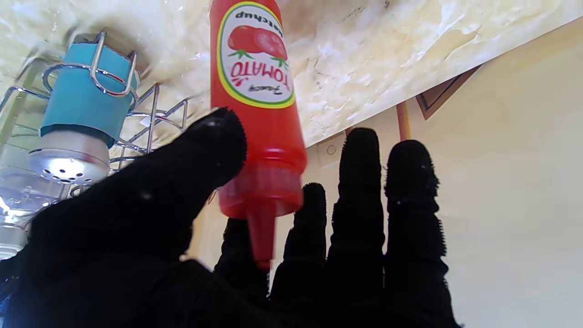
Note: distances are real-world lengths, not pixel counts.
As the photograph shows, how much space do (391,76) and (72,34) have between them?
0.835 ft

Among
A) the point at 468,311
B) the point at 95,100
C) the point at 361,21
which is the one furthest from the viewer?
the point at 468,311

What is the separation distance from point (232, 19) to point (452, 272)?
26.0 centimetres

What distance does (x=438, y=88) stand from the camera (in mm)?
269

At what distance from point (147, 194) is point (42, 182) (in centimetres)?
16.2

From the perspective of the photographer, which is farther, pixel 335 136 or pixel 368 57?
pixel 335 136

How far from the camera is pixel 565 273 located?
175 mm

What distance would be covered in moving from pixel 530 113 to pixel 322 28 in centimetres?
19.8

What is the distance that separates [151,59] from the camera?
0.187m

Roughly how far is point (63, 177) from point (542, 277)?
32.8 cm

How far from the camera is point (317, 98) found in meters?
0.255

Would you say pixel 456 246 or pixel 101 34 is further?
pixel 456 246

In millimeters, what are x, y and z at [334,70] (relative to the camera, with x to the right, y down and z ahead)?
(41, -87, 223)

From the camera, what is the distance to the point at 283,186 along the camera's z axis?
10.7cm

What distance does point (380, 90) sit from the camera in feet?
0.840

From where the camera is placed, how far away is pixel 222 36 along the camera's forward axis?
0.433ft

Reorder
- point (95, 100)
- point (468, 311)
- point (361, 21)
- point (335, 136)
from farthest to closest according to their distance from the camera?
point (335, 136) > point (468, 311) > point (361, 21) > point (95, 100)

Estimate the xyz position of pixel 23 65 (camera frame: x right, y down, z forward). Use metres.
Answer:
(-0.192, -0.074, 0.175)

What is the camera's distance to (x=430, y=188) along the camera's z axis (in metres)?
0.098

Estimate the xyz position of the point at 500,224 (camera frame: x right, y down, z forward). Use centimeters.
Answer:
(17.9, 4.8, 20.8)

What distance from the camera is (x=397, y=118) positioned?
0.960ft

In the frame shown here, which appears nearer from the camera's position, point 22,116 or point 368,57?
point 22,116

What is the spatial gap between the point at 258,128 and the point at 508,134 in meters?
0.240
